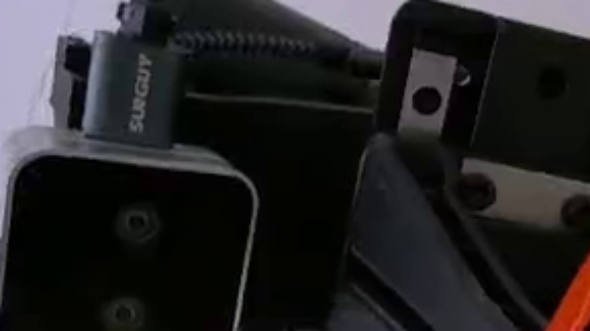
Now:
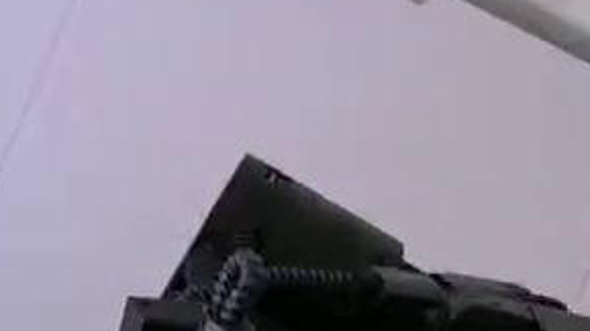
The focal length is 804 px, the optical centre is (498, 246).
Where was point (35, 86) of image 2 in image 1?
out of view
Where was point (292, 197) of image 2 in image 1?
moved
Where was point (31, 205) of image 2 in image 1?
hidden
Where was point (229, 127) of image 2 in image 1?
hidden
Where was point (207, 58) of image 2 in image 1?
out of view
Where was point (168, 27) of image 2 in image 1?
out of view
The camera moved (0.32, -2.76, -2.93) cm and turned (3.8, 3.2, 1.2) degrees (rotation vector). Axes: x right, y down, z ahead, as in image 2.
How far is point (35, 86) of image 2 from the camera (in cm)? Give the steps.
Match in image 1: out of view, so can't triangulate
Depth ≈ 77.0 cm
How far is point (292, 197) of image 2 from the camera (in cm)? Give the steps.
Match in image 1: it moved, so can't triangulate
Depth ≈ 24.0 cm
